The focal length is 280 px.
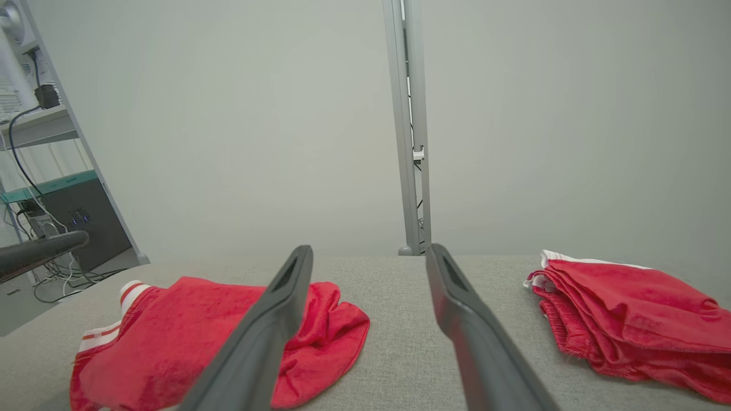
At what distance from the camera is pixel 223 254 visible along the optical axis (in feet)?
3.00

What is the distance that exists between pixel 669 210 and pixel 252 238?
1.03 meters

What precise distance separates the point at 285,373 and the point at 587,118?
0.69 m

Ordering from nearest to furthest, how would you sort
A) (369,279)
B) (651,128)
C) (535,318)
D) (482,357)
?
(482,357) → (535,318) → (369,279) → (651,128)

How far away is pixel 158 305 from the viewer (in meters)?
0.22

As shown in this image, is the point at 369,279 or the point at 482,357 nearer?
the point at 482,357

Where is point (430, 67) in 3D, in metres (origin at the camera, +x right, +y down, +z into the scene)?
(0.139, -0.292, 0.595)

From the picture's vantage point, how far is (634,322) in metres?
0.20

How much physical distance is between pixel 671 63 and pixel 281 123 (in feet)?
2.64

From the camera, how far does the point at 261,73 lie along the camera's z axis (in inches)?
26.41

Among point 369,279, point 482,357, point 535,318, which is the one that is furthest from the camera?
point 369,279

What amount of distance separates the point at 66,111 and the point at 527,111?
1313mm

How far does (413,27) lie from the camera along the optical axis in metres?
0.58

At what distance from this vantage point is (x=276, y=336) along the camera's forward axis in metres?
0.07

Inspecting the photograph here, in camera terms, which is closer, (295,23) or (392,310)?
(392,310)

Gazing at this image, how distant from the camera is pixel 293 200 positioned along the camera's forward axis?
0.78 meters

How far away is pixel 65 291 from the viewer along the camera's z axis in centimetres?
135.2

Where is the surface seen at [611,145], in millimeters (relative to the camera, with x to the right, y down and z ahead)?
(504, -123, 563)

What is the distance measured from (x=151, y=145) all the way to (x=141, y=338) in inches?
31.74

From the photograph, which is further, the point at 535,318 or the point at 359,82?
the point at 359,82

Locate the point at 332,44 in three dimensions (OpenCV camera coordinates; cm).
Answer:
(-7.1, -35.3, 61.6)

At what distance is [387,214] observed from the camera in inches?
28.95

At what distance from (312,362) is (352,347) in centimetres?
4.4
